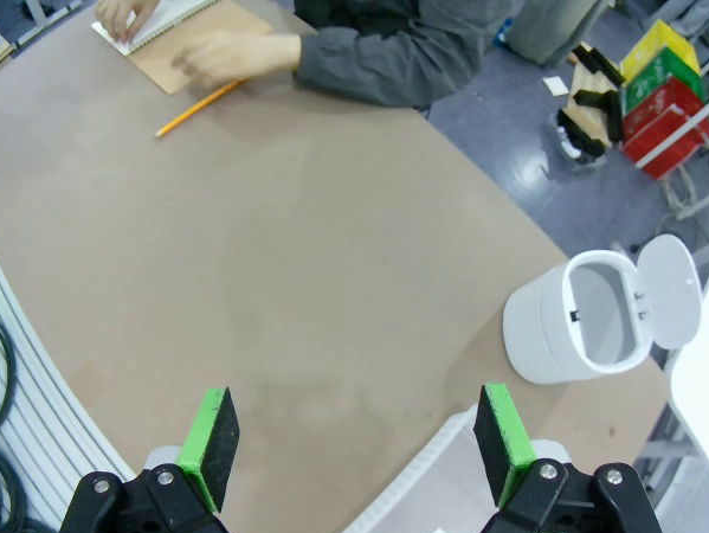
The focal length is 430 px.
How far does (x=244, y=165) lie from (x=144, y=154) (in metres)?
0.141

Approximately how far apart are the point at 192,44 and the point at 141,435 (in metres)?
0.485

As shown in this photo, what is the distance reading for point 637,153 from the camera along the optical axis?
1.807 metres

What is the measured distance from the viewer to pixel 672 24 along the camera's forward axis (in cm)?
212.6

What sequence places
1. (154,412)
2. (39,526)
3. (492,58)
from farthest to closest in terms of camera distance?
(492,58)
(39,526)
(154,412)

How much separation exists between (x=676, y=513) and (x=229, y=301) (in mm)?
1805

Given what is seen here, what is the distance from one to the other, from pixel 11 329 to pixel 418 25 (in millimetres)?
803

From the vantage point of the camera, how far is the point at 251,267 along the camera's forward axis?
1.612 ft

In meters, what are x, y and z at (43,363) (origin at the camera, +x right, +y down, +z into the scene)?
(-0.490, 0.147, 0.537)

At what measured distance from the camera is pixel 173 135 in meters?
0.530

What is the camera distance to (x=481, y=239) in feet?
1.800

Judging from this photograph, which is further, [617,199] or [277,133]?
[617,199]

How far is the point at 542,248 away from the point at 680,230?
190.6cm

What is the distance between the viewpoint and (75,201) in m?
0.481

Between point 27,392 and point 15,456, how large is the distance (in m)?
0.113

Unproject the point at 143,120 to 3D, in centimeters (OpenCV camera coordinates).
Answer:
(-29.7, -20.7, 53.2)

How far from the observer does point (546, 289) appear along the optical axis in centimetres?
42.5

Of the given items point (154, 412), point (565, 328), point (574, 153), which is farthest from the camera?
point (574, 153)

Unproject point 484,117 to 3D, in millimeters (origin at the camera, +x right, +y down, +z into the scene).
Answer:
(570, -657, 1758)

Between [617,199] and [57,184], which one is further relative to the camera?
[617,199]

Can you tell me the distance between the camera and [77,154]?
1.647ft

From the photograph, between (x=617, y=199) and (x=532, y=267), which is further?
(x=617, y=199)

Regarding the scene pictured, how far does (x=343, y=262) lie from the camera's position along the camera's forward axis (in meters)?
0.510
